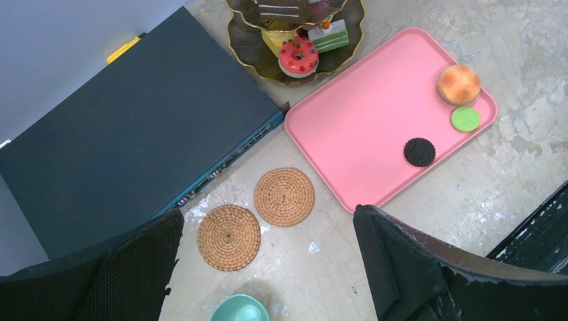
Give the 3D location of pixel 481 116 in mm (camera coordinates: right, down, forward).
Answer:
(321, -79, 474)

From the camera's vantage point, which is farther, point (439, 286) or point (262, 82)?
point (262, 82)

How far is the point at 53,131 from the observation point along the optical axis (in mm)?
506

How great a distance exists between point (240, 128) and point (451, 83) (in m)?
0.35

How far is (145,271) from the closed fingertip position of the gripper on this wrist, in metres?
0.06

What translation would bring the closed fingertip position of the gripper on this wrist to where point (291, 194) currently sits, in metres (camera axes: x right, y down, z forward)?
(0.013, 0.027, 0.329)

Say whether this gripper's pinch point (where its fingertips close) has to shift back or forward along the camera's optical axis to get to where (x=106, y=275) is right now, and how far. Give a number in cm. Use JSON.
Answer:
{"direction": "back", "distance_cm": 6.5}

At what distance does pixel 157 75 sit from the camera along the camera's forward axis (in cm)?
50.8

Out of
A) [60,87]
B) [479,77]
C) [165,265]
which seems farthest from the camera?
[60,87]

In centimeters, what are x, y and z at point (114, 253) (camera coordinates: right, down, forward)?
(-5.3, 2.8, 8.7)

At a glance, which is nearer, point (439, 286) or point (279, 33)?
point (439, 286)

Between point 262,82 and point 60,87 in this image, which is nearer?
point 262,82

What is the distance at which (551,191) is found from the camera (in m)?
0.44

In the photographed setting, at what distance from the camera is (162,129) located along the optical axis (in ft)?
1.59

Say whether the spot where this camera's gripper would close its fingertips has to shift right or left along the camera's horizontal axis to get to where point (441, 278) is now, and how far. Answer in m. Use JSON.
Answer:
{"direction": "right", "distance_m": 0.045}

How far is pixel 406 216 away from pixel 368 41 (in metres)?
0.32

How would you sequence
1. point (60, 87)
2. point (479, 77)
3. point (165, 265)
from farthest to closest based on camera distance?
point (60, 87) → point (479, 77) → point (165, 265)

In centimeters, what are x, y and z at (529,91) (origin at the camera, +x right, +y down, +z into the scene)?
(40.4, -12.0, 47.6)

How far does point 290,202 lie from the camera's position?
475 millimetres

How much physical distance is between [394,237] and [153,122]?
0.48m

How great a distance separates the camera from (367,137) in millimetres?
486

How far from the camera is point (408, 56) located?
1.667 ft

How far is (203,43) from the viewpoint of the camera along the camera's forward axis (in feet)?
1.68

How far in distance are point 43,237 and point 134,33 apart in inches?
16.30

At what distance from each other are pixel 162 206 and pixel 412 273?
44.3cm

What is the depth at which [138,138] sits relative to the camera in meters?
0.49

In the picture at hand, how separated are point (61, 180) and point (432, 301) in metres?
0.59
